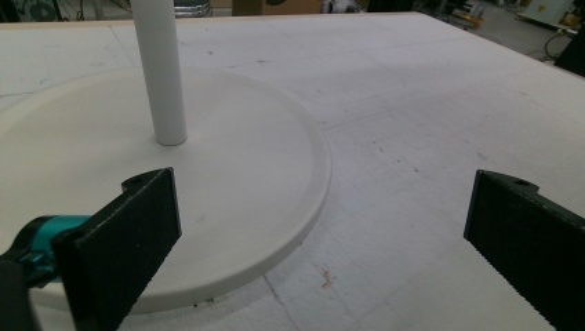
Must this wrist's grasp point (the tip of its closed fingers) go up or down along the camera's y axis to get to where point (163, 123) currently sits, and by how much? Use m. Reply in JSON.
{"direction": "up", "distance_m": 0.031}

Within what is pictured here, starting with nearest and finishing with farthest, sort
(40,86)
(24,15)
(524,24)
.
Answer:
(40,86)
(24,15)
(524,24)

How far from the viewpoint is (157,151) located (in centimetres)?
18.3

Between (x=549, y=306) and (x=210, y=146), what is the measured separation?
17.5 cm

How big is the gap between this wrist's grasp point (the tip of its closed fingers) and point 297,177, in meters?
0.07

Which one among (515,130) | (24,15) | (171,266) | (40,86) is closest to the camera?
(171,266)

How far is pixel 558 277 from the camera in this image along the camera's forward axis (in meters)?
0.07

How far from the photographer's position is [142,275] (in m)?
0.07

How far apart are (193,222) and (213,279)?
32 millimetres

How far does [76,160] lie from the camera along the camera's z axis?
0.544 ft

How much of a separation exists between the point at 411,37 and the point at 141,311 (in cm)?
56.9

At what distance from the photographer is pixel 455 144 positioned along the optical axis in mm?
270

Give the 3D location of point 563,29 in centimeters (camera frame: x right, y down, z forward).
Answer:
(310.1, -154.0, 338.4)

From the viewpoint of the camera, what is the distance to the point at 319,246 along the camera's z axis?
162 mm

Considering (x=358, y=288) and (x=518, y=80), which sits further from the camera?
(x=518, y=80)

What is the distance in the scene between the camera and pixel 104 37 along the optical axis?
0.33 meters

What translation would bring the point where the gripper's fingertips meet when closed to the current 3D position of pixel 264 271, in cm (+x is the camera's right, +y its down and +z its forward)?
(-2.4, 4.4, 3.0)

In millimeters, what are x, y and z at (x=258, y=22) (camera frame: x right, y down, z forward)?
(-49, -217, 453)

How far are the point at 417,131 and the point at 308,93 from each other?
0.11m

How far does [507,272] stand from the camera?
0.249 ft

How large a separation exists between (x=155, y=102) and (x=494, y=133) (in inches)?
12.18

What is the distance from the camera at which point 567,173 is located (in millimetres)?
262

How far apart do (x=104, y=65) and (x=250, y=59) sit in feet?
0.48

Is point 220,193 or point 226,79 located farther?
point 226,79

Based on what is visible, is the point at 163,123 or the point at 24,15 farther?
the point at 24,15

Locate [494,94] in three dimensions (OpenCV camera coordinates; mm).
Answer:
(259, -90, 378)

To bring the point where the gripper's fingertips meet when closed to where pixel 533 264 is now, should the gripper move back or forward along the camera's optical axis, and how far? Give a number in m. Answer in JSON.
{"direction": "back", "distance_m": 0.042}
